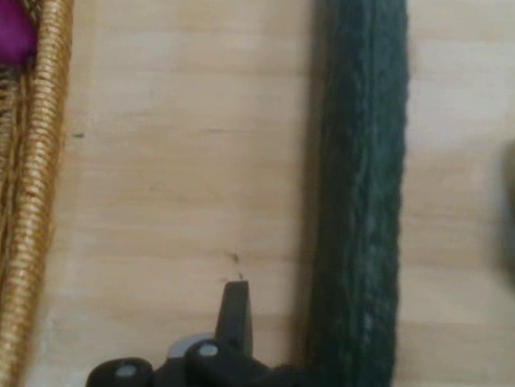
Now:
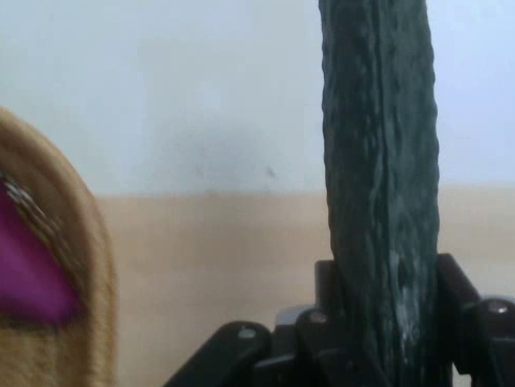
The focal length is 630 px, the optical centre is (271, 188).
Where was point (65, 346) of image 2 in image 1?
[23, 91]
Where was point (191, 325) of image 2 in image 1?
[163, 85]
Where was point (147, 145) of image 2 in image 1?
out of view
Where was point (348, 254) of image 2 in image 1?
moved
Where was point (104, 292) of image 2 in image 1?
[59, 8]
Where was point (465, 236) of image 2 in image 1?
[472, 14]
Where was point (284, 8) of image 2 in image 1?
out of view
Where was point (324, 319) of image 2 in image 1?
on the gripper
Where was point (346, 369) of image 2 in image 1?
on the gripper
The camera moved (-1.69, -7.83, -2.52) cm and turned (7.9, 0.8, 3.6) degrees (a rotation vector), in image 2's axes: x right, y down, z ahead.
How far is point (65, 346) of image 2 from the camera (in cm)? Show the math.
Same point in image 1: (23, 91)
Lens distortion: small
Without the rotation = (23, 91) rotated by (-7.9, -0.8, -3.6) degrees = (12, 194)
Parallax in y = 194 - 346 = -152 px
Pixels from centre = 194 - 188 = 6 px
Depth = (focal length × move down - pixels from centre × move ahead) / parallax = (630 × (-7.83) - 6 × (-2.52)) / (-152) = (-4932.9 - (-15.12)) / (-152) = -4917.78 / (-152) = 32.4 cm
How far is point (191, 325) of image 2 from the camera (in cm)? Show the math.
Same point in image 1: (163, 85)
Lens distortion: small
Without the rotation = (163, 85) rotated by (-7.9, -0.8, -3.6) degrees = (152, 180)
Parallax in y = 180 - 325 = -145 px
Pixels from centre = 180 - 188 = -8 px
Depth = (focal length × move down - pixels from centre × move ahead) / parallax = (630 × (-7.83) - (-8) × (-2.52)) / (-145) = (-4932.9 - 20.16) / (-145) = -4953.06 / (-145) = 34.2 cm
